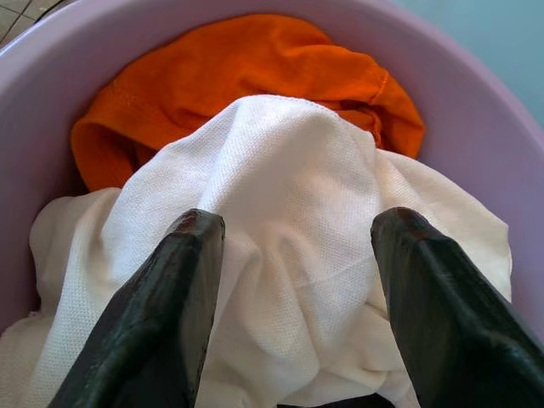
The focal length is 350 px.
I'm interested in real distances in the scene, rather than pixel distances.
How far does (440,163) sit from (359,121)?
85mm

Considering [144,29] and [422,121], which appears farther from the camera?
[422,121]

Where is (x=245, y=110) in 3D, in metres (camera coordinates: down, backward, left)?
(-0.032, -0.122, 0.009)

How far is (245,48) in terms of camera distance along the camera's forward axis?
170mm

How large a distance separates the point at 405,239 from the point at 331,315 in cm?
5.5

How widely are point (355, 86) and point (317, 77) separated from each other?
0.023m

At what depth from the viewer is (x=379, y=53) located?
203 millimetres

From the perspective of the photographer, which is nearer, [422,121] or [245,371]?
[245,371]

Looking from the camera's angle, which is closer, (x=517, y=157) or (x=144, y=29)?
(x=144, y=29)

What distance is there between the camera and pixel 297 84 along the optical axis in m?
0.181

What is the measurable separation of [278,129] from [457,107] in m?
0.160

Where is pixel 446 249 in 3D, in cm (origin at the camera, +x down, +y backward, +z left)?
(1.0, -7.2, -3.7)

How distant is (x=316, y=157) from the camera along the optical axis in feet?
0.434

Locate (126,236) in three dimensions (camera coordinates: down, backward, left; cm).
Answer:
(1.3, -11.9, 5.1)

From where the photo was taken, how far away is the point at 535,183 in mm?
211

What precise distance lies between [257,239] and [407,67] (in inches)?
6.13

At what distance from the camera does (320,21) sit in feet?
0.604

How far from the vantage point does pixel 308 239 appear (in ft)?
0.420

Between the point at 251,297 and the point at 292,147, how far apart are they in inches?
2.11

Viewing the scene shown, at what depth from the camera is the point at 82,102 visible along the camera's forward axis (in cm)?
13.3

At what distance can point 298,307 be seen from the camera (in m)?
0.121

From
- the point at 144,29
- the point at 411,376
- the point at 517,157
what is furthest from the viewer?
the point at 517,157

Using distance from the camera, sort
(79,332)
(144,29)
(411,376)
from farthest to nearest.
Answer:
(144,29) > (79,332) > (411,376)
